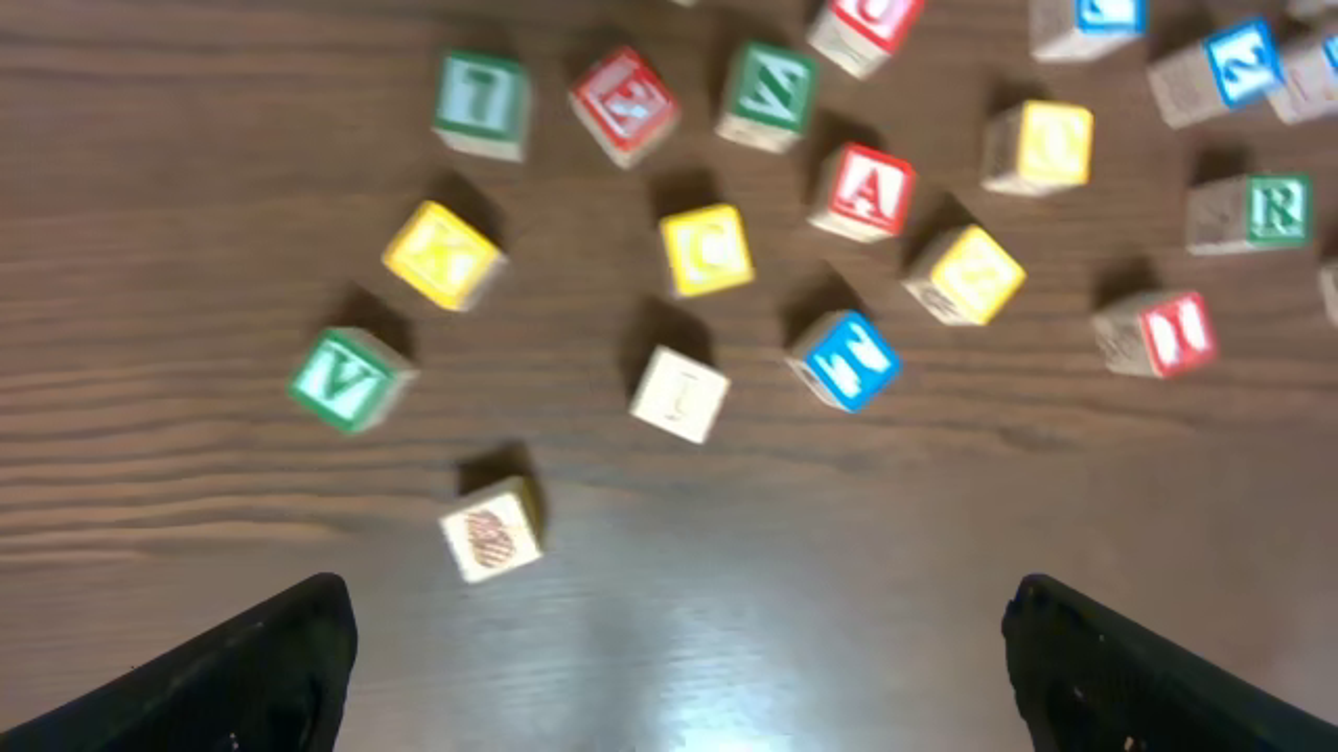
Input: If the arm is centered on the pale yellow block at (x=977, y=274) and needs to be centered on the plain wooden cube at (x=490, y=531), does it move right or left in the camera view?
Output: left
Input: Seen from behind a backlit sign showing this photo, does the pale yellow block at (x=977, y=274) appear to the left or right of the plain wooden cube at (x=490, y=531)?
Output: left
